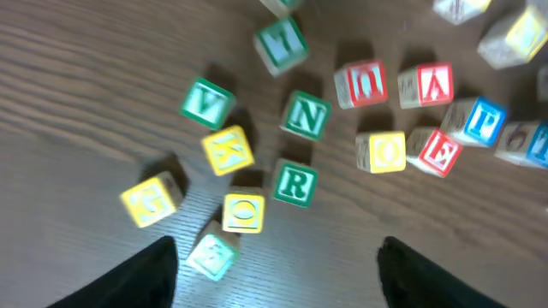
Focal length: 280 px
Prompt: farther from camera: the surface at (271, 126) or the surface at (205, 145)?
Response: the surface at (271, 126)

Prompt: Give me the direct distance from the surface at (454, 224) to the surface at (521, 234).
Response: roughly 7.4 cm

Prompt: Am I right that the surface at (172, 293) is closer to the camera than the surface at (360, 33), or not? (yes/no)
Response: yes

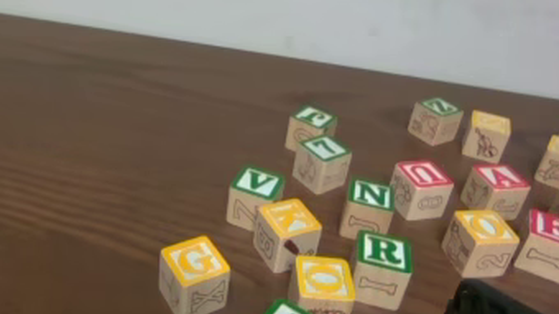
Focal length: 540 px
Prompt: farther from camera: the surface at (232, 280) or the surface at (311, 173)?
Response: the surface at (311, 173)

Prompt: Give me the direct distance from the surface at (5, 272) to the surface at (158, 140).
Response: roughly 17.4 cm

Prompt: Am I right that the surface at (158, 140) is closer to the camera than the surface at (349, 101), or not? (yes/no)
Response: yes

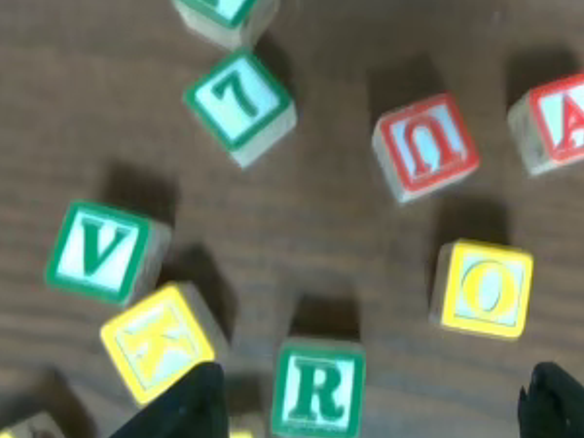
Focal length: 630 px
Prompt: farther from camera: the surface at (98, 292) or the surface at (189, 378)?
Response: the surface at (98, 292)

Prompt: Give me the direct distance from the surface at (257, 236) to the surface at (415, 228).
Response: roughly 6.3 cm

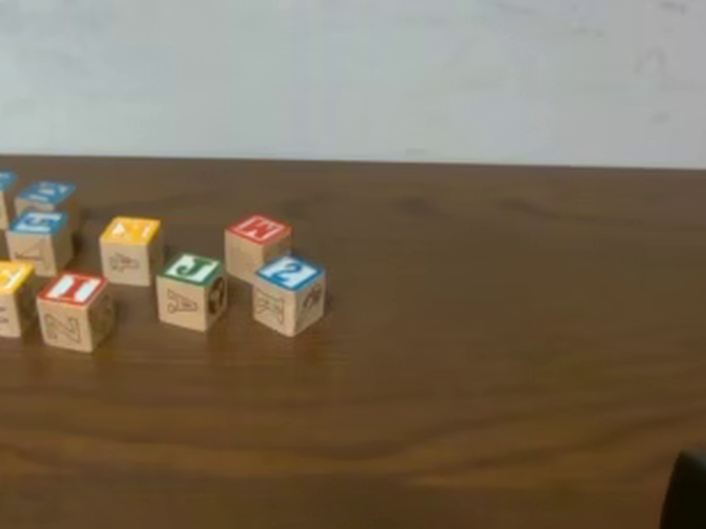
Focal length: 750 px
Prompt: farther from camera: the surface at (83, 163) or the surface at (134, 413)?
Response: the surface at (83, 163)

Prompt: Give me the direct distance from the surface at (122, 24) to the surface at (693, 143).
Response: roughly 46.4 cm

